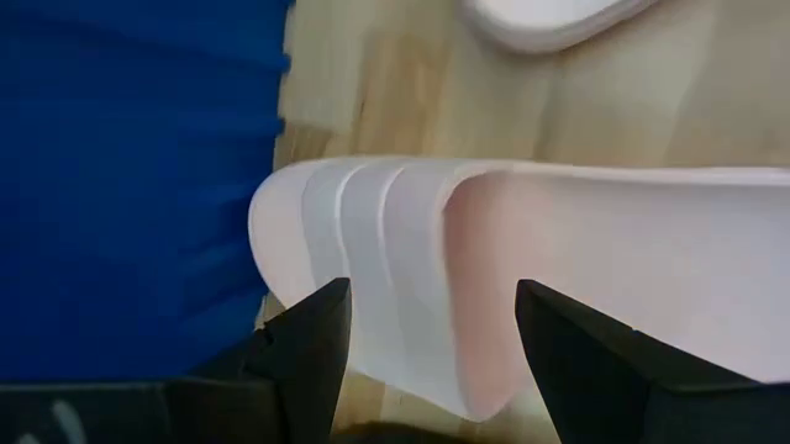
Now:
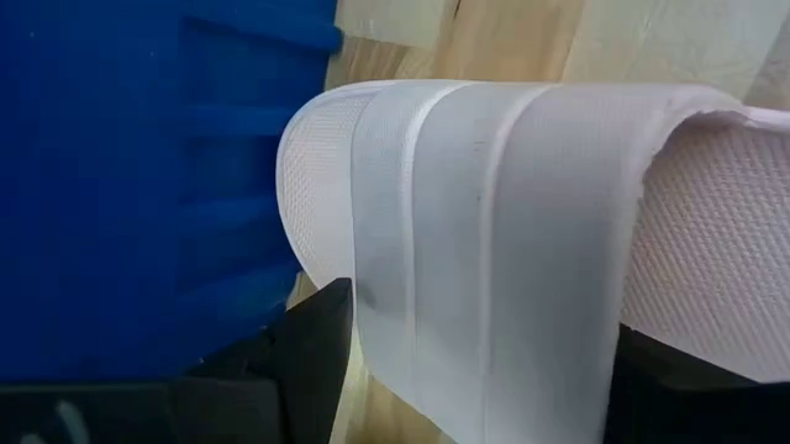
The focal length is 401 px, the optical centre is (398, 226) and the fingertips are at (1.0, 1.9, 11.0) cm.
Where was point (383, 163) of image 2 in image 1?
[322, 214]
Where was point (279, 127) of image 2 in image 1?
[242, 195]
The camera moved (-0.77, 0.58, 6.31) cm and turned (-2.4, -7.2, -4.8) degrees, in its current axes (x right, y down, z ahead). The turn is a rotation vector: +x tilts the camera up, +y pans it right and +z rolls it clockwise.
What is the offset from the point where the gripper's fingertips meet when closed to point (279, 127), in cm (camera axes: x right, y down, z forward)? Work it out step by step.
Match in image 1: (242, 195)
Lens distortion: small
Without the rotation = (242, 195) rotated by (2.4, 7.2, 4.8) degrees = (301, 169)
Disparity in y = 169 − 127 = 42 px
Pixels from centre = 169 − 226 = -57 px
Depth = (focal length × move down − pixels from centre × move ahead) / disparity = (401 × 0.58 − (-57) × 6.31) / 42 = (232.58 − (-359.67)) / 42 = 592.25 / 42 = 14.1 cm
Right of the camera = (x − centre x) × depth / focal length = (279 − 398) × 14.1 / 401 = -4.2 cm
Down from the camera = (y − centre y) × depth / focal length = (127 − 226) × 14.1 / 401 = -3.5 cm
Offset = (right, down, depth) − fingertips = (-4.2, -3.5, 14.1) − (1.0, 1.9, 11.0) = (-5.2, -5.4, 3.1) cm
Would the fingertips close on that exact spot? no
